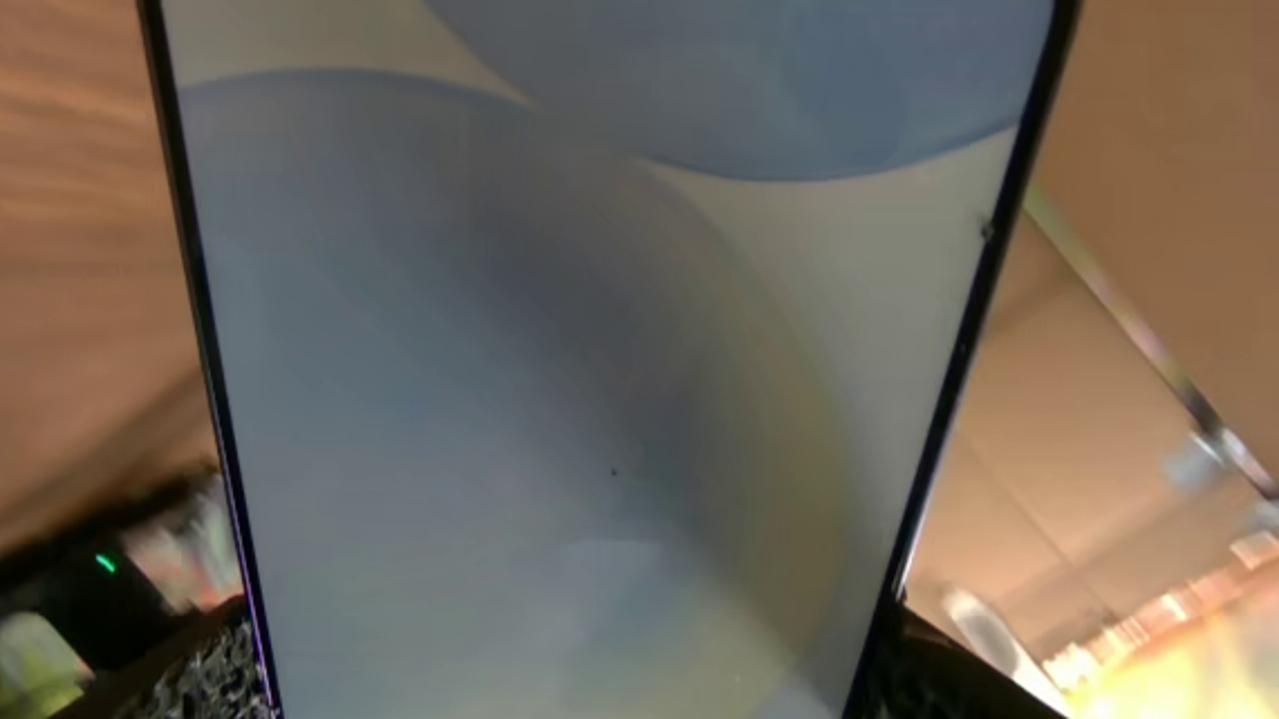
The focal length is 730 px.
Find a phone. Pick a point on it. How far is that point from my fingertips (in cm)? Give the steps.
Where the fingertips would meet: pixel (570, 633), depth ≈ 9.5 cm
Phone: pixel (599, 207), depth ≈ 6.7 cm
Ahead = object depth - fingertip depth = 6.7 - 9.5 = -2.8 cm
Right of the fingertips ≈ 0.3 cm
Down from the fingertips ≈ -4.9 cm
Distance = sqrt(ahead^2 + right^2 + down^2) = sqrt((-2.8)^2 + 0.3^2 + (-4.9)^2) = 5.7 cm
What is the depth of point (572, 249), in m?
0.07
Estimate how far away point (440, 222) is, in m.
0.07
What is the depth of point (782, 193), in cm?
6.6
